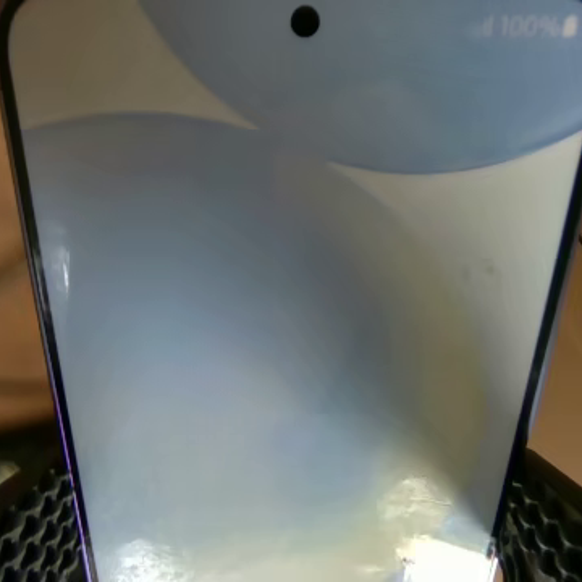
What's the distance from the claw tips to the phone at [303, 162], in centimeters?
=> 5.9cm
